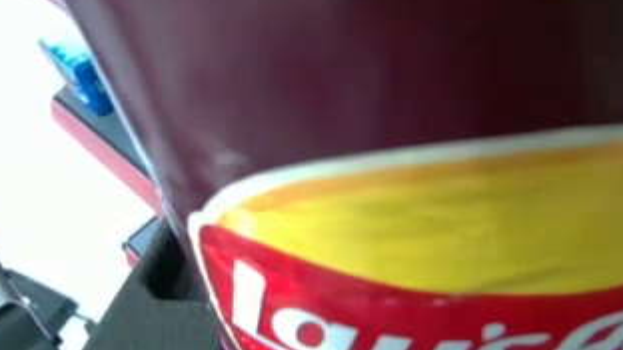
1. Please report the distance between the lens and point (278, 45). I need it in mm. Reply in plain English.
45 mm, roughly.
2. Guess how far point (600, 127) is from the lens. I need it in mm. Reply in plain English.
44 mm, roughly.
3. Now determine: point (282, 333) or point (378, 103), which is farther from the camera? Reply in plain English.
Point (282, 333), by depth.
